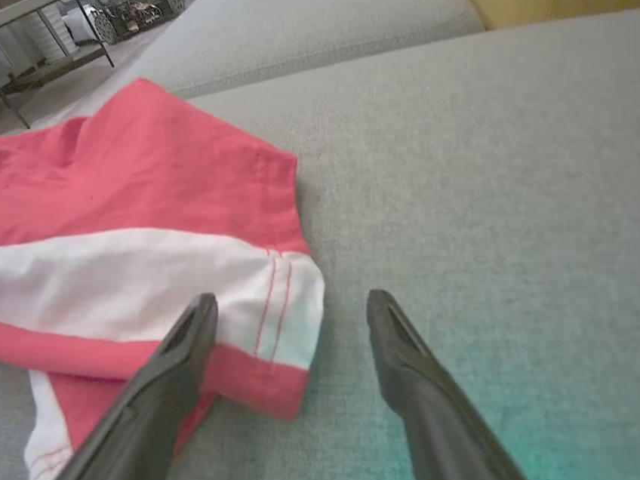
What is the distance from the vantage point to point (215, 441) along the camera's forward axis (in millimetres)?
105

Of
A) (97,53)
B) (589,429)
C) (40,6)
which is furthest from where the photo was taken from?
(97,53)

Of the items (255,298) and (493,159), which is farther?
(493,159)

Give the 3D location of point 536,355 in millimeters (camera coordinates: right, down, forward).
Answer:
(61, 33, 107)

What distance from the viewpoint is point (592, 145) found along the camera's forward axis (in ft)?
0.54

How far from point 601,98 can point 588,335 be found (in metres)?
0.14

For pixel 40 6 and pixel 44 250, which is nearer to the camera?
pixel 44 250

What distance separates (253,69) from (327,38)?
99mm

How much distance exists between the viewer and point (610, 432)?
91 mm

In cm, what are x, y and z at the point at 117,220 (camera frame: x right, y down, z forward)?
(-7.2, -0.7, 12.6)

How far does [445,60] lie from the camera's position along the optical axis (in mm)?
267

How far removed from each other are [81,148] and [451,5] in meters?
0.48

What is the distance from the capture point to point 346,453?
97 mm

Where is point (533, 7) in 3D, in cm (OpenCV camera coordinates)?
(22.9, -24.9, 43.4)

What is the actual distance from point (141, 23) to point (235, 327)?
3397mm

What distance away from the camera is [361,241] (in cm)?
14.8

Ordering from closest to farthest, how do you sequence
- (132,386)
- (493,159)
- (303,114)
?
(132,386) → (493,159) → (303,114)

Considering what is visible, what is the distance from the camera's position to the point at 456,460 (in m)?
0.06

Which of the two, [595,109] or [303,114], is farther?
[303,114]

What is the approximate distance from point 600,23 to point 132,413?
351mm

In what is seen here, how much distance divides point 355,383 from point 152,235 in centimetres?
8.0

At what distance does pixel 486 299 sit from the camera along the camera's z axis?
0.12 metres

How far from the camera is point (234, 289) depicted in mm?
112
